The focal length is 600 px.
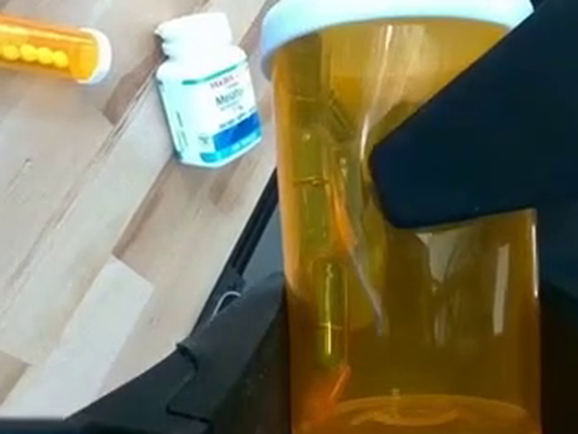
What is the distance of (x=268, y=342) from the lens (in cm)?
8.0

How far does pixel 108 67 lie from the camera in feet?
1.10

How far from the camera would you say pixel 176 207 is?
1.294 ft

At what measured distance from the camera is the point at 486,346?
0.09m

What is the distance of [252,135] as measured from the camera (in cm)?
37.9

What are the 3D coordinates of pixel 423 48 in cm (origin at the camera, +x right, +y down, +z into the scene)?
(2.0, -2.5, 8.7)

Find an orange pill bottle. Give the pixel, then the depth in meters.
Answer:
(410, 335), 0.085 meters

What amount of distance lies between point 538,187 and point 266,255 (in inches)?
16.16

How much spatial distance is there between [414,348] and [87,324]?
30.1 cm

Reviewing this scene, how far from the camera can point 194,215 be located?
16.13 inches

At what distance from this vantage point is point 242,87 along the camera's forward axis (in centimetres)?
36.6

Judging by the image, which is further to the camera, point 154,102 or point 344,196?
point 154,102

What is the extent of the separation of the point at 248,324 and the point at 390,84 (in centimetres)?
4.0

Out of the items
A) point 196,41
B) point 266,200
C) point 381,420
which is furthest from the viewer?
point 266,200

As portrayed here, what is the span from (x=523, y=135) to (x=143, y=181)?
31.6 cm

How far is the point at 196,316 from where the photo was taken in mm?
426

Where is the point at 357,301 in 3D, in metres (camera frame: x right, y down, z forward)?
(0.010, 0.012, 0.087)

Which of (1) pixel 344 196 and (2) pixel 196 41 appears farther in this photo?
(2) pixel 196 41
